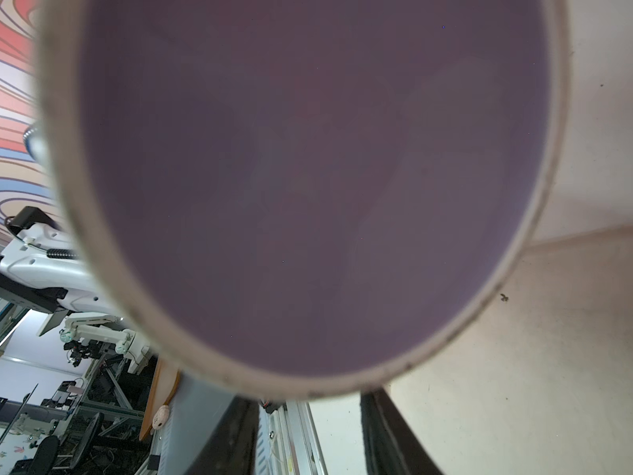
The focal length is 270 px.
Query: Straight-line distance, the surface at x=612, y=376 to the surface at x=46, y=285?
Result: about 59.4 centimetres
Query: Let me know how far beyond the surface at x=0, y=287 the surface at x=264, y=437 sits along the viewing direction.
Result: about 10.1 centimetres
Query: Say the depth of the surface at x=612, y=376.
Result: about 19.4 centimetres
